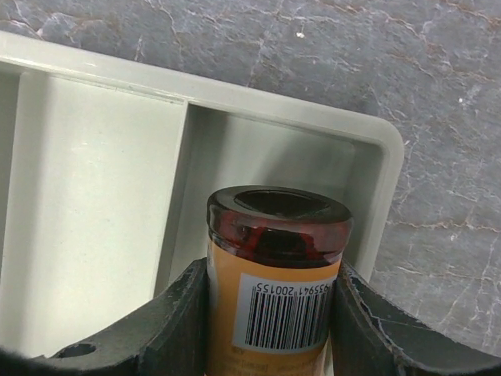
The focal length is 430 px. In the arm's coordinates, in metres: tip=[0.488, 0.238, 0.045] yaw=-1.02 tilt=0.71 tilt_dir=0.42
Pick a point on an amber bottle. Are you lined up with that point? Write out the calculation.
Amber bottle: pixel (281, 307)
Where the gripper would land, going straight down: (270, 267)
Offset right in the picture ≈ -0.001 m
Offset up in the picture ≈ -0.001 m
Picture right, in the arm's axes = (cos(yaw), sin(yaw)) = (cos(-1.02), sin(-1.02)) = (0.523, -0.852)
Picture up, in the arm's axes = (-sin(yaw), cos(yaw)) = (0.852, 0.523)
Move = offset right × picture right + offset up × picture up = -0.001 × (0.523, -0.852) + (-0.001) × (0.852, 0.523) = (-0.001, 0.000) m
Target = tip + move = (0.488, 0.238) + (-0.001, 0.000) = (0.487, 0.238) m
Distance to move = √((-0.001)² + 0.000²) = 0.001 m
Lined up (within 0.02 m)? 0.001 < 0.02, so yes
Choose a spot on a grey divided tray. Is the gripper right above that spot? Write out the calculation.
Grey divided tray: pixel (93, 177)
Where the gripper would land, going straight down: (270, 267)
Offset right in the picture ≈ -0.066 m
Offset up in the picture ≈ 0.029 m
Picture right, in the arm's axes = (cos(yaw), sin(yaw)) = (cos(-1.02), sin(-1.02)) = (0.523, -0.852)
Picture up, in the arm's axes = (-sin(yaw), cos(yaw)) = (0.852, 0.523)
Move = offset right × picture right + offset up × picture up = -0.066 × (0.523, -0.852) + 0.029 × (0.852, 0.523) = (-0.010, 0.071) m
Target = tip + move = (0.488, 0.238) + (-0.010, 0.071) = (0.478, 0.309) m
Distance to move = √((-0.010)² + 0.071²) = 0.072 m
Lined up (within 0.02 m)? 0.072 ≥ 0.02, so no
